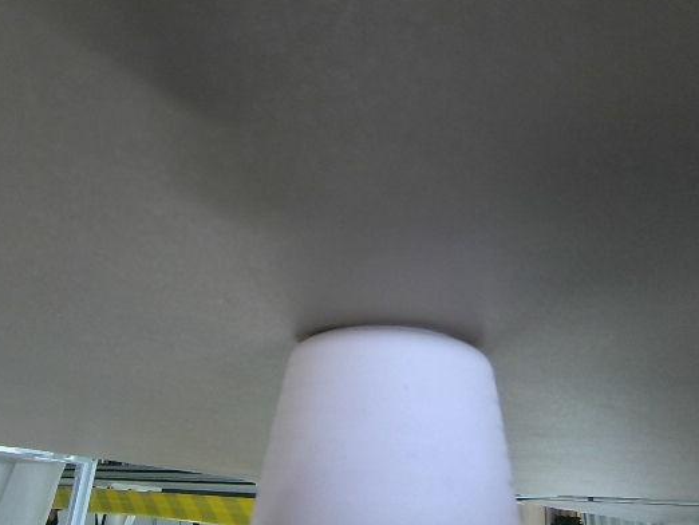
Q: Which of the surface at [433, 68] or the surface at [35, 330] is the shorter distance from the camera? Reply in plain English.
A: The surface at [433, 68] sits closer.
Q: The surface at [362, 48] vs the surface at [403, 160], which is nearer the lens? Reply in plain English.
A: The surface at [362, 48], it seems.
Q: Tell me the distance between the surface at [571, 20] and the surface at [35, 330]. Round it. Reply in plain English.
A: Approximately 7 in.
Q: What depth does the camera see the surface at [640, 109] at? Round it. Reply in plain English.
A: I'd estimate 3 in.
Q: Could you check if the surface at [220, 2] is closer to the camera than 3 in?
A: Yes
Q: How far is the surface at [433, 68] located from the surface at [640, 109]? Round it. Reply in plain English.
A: Best guess: 1 in.
